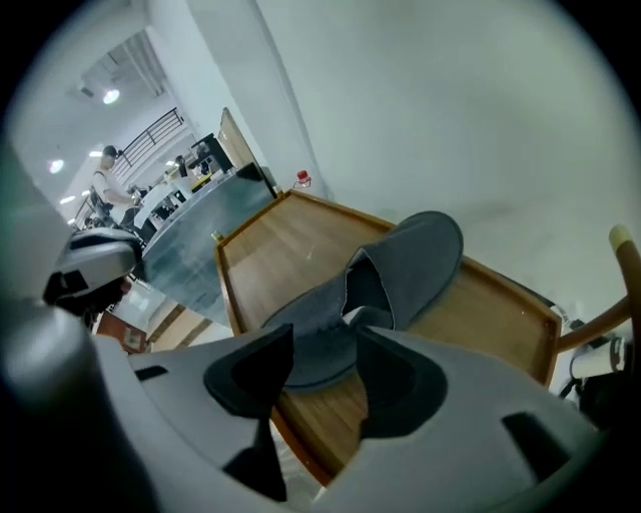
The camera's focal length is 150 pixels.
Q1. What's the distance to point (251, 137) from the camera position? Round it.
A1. 36 cm.

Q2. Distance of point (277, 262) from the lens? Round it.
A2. 29 cm.

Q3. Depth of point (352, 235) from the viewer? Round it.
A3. 27 cm.

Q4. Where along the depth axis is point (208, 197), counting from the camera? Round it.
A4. 35 cm.

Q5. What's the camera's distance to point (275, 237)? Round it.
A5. 34 cm.

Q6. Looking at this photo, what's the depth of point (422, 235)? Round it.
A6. 16 cm.

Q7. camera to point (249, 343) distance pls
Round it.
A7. 6 cm.

